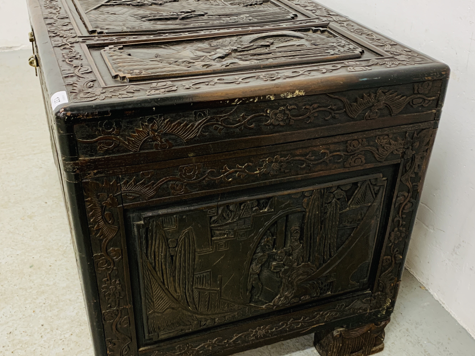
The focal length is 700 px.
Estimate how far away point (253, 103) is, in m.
0.921
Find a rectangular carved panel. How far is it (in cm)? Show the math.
Position in the image: (227, 54)
Edge pixels: (106, 63), (358, 45)
Size in pixels = sqrt((358 - 106)^2 + (63 - 45)^2) = 253 px
Physical size ≈ 37.7 cm
Distance = focal length * physical size / size in pixels = 700 * 37.7 / 253 = 104.3 cm
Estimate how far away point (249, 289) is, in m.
1.095
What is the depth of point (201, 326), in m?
1.098
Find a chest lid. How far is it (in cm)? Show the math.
Position in the image: (193, 37)
Edge pixels: (32, 23), (446, 66)
Size in pixels = sqrt((446 - 32)^2 + (66 - 23)^2) = 416 px
Physical size ≈ 66.0 cm
Distance = focal length * physical size / size in pixels = 700 * 66.0 / 416 = 111.1 cm
